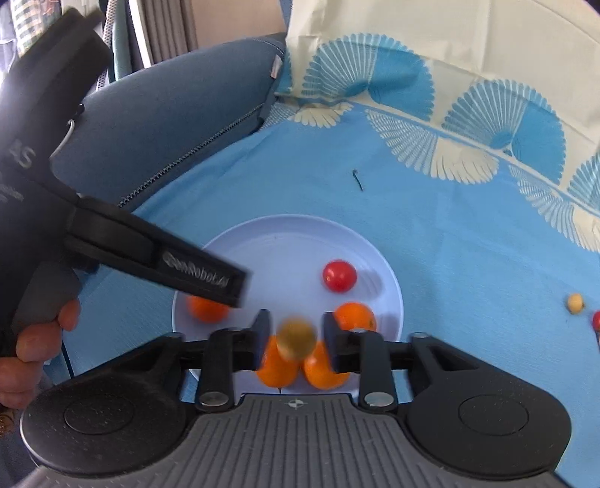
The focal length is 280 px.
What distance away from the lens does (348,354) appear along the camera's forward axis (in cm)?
9.0

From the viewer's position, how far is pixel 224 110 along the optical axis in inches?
16.06

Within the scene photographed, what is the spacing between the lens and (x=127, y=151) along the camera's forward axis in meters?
0.285

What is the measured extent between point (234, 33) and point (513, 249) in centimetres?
92.8

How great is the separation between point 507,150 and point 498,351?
0.396 m

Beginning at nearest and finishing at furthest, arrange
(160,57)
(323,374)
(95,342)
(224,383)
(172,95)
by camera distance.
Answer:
(224,383)
(323,374)
(95,342)
(172,95)
(160,57)

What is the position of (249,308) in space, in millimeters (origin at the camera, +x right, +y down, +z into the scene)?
(-42, 49, 244)

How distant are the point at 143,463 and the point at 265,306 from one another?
21.2 centimetres

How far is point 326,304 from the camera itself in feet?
0.801

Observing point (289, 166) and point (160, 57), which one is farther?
point (160, 57)

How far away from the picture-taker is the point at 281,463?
0.039 metres

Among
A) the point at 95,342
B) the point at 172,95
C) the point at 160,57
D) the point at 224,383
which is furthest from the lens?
the point at 160,57

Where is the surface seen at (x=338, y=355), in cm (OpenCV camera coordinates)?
(1.4, 3.5, 9.0)

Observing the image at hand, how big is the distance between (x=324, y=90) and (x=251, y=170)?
0.815ft

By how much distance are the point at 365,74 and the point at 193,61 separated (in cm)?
30.8

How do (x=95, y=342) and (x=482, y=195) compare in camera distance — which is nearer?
(x=95, y=342)

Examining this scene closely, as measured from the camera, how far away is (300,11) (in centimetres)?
41.0

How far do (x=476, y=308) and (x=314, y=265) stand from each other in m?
0.172

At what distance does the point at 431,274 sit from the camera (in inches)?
10.57

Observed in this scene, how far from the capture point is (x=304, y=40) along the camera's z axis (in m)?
0.430

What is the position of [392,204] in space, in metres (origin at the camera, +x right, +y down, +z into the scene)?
(0.120, -0.059, 0.336)

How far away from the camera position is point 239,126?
1.495 ft

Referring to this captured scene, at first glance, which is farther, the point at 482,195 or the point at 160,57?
the point at 160,57
